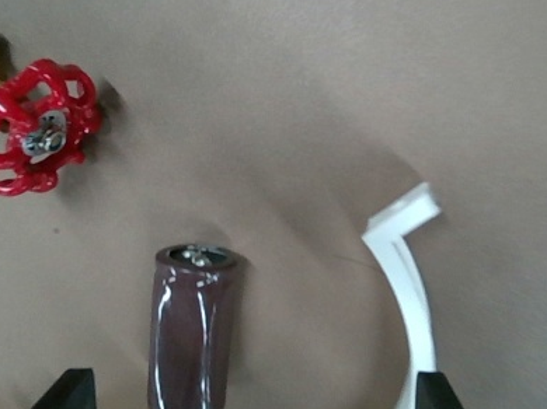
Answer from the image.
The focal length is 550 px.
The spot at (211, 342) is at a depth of 20cm.
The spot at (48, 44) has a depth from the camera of 21cm.
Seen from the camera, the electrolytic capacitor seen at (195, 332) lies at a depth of 19cm.
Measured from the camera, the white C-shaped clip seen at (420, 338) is 18cm away.
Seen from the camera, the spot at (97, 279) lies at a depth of 23cm.
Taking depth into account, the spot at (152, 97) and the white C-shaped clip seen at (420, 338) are 13cm apart.
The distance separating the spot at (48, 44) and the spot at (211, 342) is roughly 13cm.
